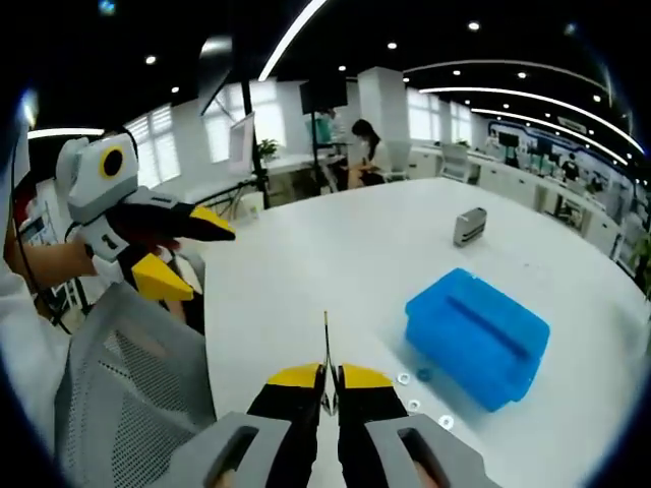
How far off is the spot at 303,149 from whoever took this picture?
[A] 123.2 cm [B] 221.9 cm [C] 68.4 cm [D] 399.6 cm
[D] 399.6 cm
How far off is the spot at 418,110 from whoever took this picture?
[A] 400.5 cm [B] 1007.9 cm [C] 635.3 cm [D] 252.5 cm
[A] 400.5 cm
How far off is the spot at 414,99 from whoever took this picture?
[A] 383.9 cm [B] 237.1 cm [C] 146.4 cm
[A] 383.9 cm
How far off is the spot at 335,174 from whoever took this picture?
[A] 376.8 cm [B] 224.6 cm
[B] 224.6 cm
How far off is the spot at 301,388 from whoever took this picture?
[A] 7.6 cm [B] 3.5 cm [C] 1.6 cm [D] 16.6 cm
[A] 7.6 cm
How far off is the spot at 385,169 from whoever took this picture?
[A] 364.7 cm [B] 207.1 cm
[B] 207.1 cm
